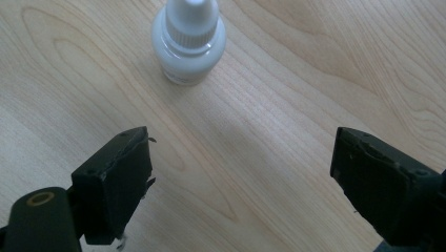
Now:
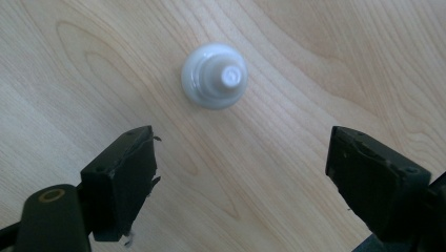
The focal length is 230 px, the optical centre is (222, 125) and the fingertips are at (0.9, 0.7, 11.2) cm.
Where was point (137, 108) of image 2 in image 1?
[113, 97]
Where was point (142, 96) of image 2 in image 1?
[118, 83]
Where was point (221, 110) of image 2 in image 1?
[205, 94]
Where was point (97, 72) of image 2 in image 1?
[67, 60]
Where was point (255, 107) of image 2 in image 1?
[242, 90]
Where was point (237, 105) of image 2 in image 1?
[222, 88]
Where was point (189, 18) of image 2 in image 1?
out of view
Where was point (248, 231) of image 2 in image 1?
[249, 235]
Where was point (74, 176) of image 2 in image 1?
[42, 179]
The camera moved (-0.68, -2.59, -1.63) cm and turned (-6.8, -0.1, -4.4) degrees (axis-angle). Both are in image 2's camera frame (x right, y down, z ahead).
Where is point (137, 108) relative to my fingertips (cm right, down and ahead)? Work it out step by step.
In image 1: (113, 97)
Lens distortion: small
With the camera's turn undone = (113, 97) rotated by (6.8, 0.1, 4.4) degrees = (114, 60)
Disparity in y = 60 - 108 = -48 px
Pixels from centre = 60 - 125 = -65 px
Depth = (focal length × move down - pixels from centre × move ahead) / disparity = (230 × (-2.59) - (-65) × (-1.63)) / (-48) = (-595.7 - 105.95) / (-48) = -701.65 / (-48) = 14.6 cm
Right of the camera = (x - centre x) × depth / focal length = (137 - 222) × 14.6 / 230 = -5.4 cm
Down from the camera = (y - centre y) × depth / focal length = (108 - 125) × 14.6 / 230 = -1.1 cm
Offset = (right, down, depth) - fingertips = (-5.4, -1.1, 14.6) - (0.9, 0.7, 11.2) = (-6.3, -1.8, 3.4) cm
Between the fingers? no
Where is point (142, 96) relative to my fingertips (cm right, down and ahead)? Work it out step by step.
In image 1: (118, 83)
Lens distortion: small
With the camera's turn undone = (118, 83) rotated by (6.8, 0.1, 4.4) degrees = (120, 46)
Disparity in y = 46 - 96 = -50 px
Pixels from centre = 46 - 125 = -79 px
Depth = (focal length × move down - pixels from centre × move ahead) / disparity = (230 × (-2.59) - (-79) × (-1.63)) / (-50) = (-595.7 - 128.77) / (-50) = -724.47 / (-50) = 14.5 cm
Right of the camera = (x - centre x) × depth / focal length = (142 - 222) × 14.5 / 230 = -5.0 cm
Down from the camera = (y - centre y) × depth / focal length = (96 - 125) × 14.5 / 230 = -1.8 cm
Offset = (right, down, depth) - fingertips = (-5.0, -1.8, 14.5) - (0.9, 0.7, 11.2) = (-5.9, -2.5, 3.3) cm
Between the fingers? no
